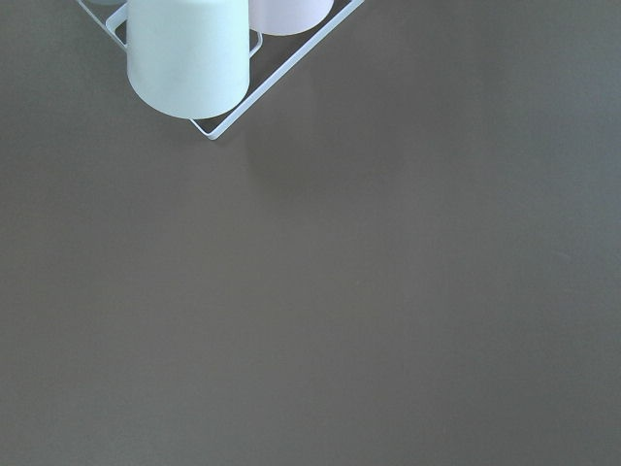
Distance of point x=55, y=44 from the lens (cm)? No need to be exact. Somewhere near 37 cm.
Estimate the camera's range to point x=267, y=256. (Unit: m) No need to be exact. I'd say 0.36 m.
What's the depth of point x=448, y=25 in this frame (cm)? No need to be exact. I'd estimate 36 cm.
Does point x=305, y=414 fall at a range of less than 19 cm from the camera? no
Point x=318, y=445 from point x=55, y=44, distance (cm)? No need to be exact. That's roughly 39 cm.
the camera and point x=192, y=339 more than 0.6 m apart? no
